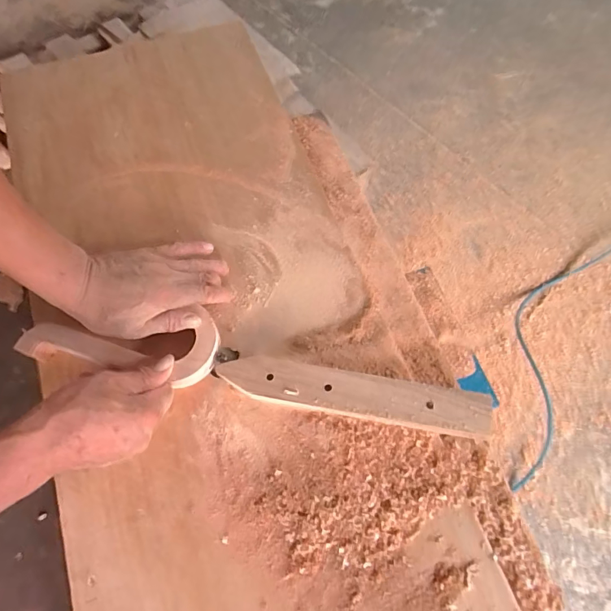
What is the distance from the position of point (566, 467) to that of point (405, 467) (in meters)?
0.971

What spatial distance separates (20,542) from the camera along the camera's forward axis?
0.411m

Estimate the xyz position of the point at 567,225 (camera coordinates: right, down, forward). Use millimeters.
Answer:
(875, -266, 1445)

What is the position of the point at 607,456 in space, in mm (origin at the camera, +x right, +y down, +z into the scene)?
(825, 413, 1185)

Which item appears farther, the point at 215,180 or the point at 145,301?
the point at 215,180

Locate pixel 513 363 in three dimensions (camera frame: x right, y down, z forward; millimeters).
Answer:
(613, 172, 1276)

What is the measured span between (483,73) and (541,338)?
1062 millimetres

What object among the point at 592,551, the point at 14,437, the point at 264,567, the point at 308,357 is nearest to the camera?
the point at 14,437

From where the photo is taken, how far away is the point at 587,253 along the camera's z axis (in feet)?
4.567

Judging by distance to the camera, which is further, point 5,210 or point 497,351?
point 497,351

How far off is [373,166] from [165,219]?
3.701 ft

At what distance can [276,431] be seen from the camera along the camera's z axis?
1.437ft

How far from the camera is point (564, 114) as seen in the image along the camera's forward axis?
1.622 m

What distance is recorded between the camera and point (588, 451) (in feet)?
3.841

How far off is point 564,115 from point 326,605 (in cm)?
184.2

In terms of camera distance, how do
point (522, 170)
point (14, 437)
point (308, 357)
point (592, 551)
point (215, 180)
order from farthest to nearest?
point (522, 170), point (592, 551), point (215, 180), point (308, 357), point (14, 437)

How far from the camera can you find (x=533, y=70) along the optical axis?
168.7cm

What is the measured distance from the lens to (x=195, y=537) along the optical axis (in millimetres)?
400

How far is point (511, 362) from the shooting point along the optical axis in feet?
4.195

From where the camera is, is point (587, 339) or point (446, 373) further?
point (587, 339)

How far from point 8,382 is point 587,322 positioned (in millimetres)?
1453

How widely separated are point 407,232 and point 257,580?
122.6 centimetres

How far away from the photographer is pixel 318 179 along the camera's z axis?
1.865ft
